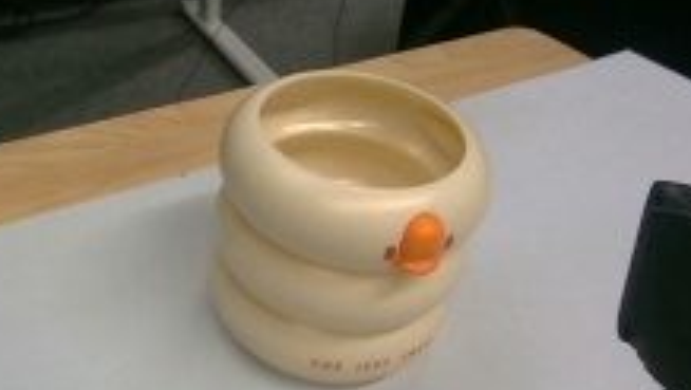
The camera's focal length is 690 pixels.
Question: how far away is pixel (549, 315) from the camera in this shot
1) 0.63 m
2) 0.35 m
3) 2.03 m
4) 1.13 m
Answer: 2

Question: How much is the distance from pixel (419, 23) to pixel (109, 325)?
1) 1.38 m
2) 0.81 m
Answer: 1

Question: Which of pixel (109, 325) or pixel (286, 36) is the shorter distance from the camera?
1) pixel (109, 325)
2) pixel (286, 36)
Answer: 1

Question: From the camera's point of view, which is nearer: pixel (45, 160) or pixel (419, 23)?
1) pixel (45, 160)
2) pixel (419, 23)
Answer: 1

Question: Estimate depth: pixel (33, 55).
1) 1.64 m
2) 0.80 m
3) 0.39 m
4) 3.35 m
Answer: 1

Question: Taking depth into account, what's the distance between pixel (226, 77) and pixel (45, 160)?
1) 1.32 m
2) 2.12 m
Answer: 1

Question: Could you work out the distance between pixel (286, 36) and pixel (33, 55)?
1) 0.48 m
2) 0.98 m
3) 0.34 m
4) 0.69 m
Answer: 4

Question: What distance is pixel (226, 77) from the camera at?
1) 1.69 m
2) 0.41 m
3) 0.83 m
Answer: 1

